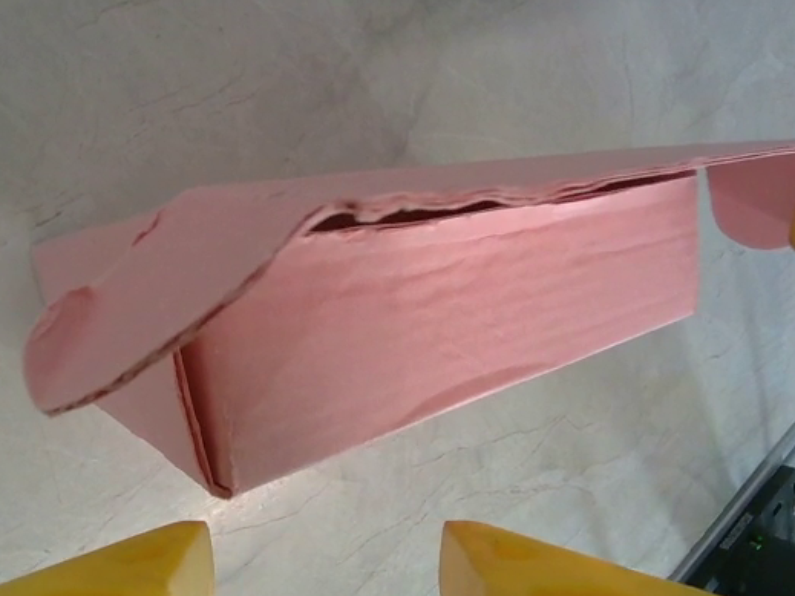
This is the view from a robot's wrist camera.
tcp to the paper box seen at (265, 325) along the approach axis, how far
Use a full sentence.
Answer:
The fingertips would draw even with the paper box seen at (265, 325) after a forward move of 1.2 centimetres.
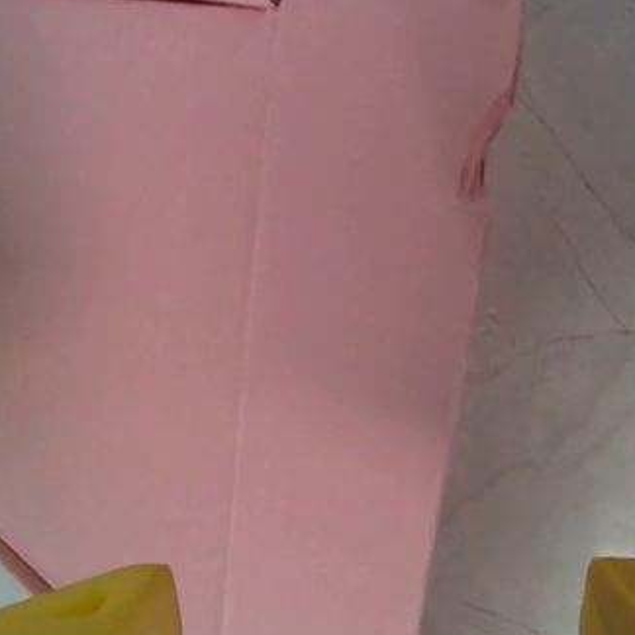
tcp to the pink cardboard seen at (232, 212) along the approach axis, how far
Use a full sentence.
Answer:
The fingertips would draw even with the pink cardboard seen at (232, 212) after a forward move of 5.4 centimetres.
